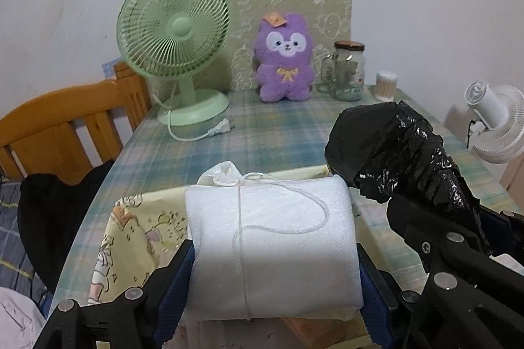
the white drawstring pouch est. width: 3 in.
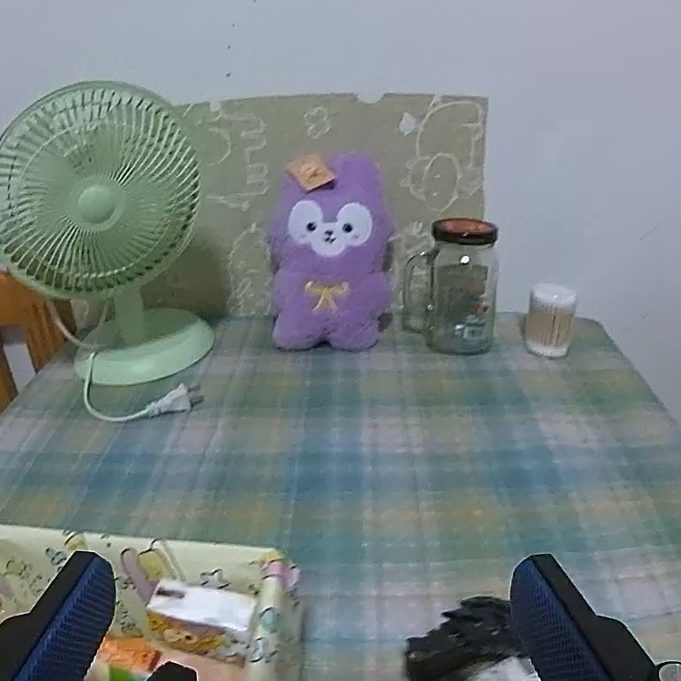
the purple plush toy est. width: 5 in.
